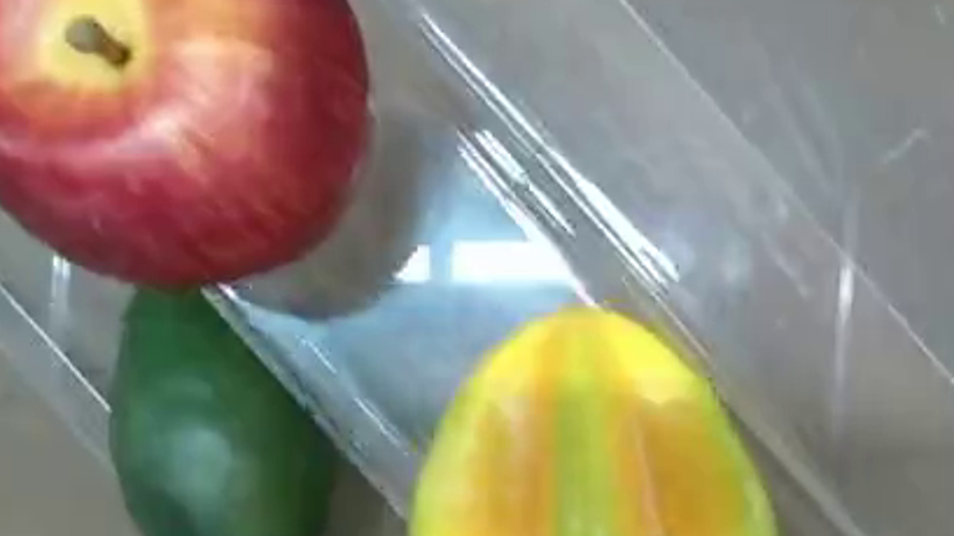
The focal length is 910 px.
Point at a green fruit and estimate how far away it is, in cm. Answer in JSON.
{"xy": [222, 464], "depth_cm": 23.6}
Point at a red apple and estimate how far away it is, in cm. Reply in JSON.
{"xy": [145, 57], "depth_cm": 15.4}
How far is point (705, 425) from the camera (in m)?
0.173
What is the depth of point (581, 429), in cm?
17.0
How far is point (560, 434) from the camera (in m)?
0.171
